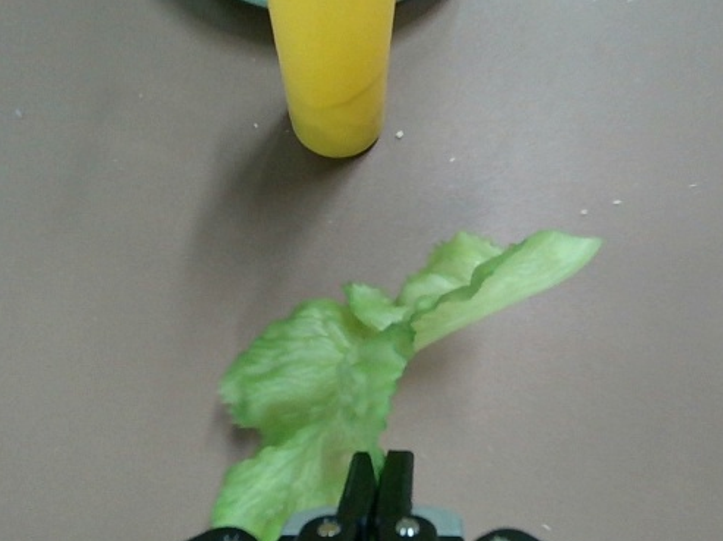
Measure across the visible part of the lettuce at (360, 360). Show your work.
True size ≈ 12.6 cm
Opposite edges: (214, 506), (483, 238)
Size in the image = √((483 − 214)² + (506 − 238)²) = 380 px
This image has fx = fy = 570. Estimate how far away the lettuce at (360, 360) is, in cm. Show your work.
Depth = focal length × true size / size in the image = 570 × 12.6 / 380 = 18.9 cm
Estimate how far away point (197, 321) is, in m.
0.254
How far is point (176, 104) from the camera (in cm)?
28.1
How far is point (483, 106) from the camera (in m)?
0.300
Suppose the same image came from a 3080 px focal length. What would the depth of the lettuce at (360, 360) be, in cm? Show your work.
Depth = focal length × true size / size in the image = 3080 × 12.6 / 380 = 102.1 cm
